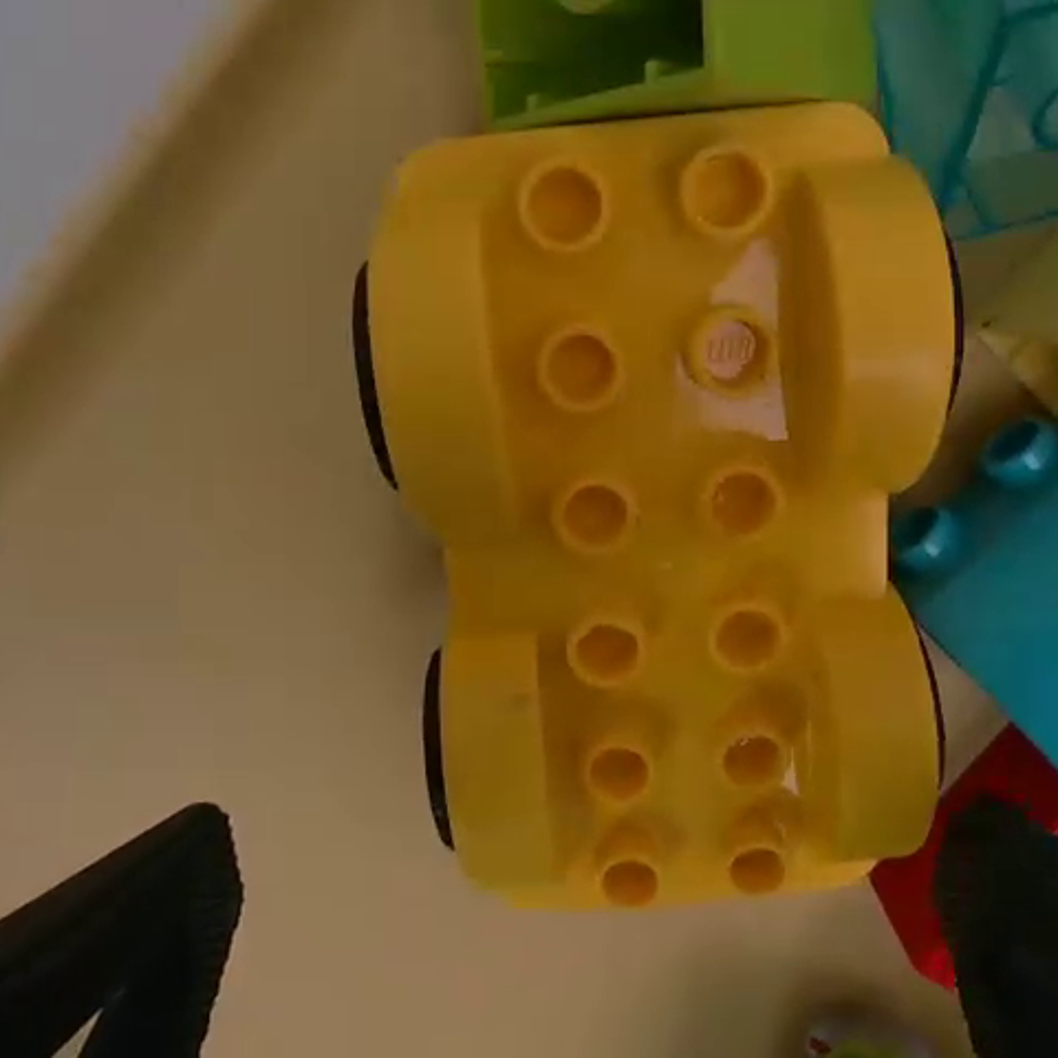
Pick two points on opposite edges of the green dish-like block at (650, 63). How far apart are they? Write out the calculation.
True span ≈ 4.2 cm
Opposite edges: (483, 63), (873, 63)
Span in the image = 873 - 483 = 390 px
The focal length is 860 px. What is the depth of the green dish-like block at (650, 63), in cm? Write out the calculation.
Depth = focal length × true span / span in the image = 860 × 4.2 / 390 = 9.3 cm
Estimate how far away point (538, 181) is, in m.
0.07
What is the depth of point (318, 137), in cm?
10.5
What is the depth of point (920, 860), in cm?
13.1
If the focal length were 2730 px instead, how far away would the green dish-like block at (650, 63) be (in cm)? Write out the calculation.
Depth = focal length × true span / span in the image = 2730 × 4.2 / 390 = 29.4 cm
